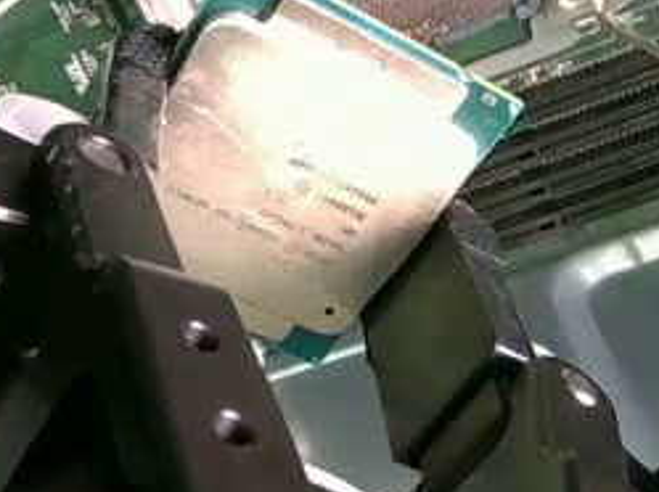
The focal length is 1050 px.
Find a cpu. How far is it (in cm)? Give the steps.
Position in the image: (316, 178)
Opposite edges: (166, 94), (423, 235)
Size in pixels = √((423 − 166)² + (235 − 94)²) = 293 px
Real size ≈ 4.2 cm
Distance from the camera = focal length × real size / size in pixels = 1050 × 4.2 / 293 = 15.1 cm
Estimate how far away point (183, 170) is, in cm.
14.5
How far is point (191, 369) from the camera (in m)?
0.086
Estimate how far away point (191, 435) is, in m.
0.079
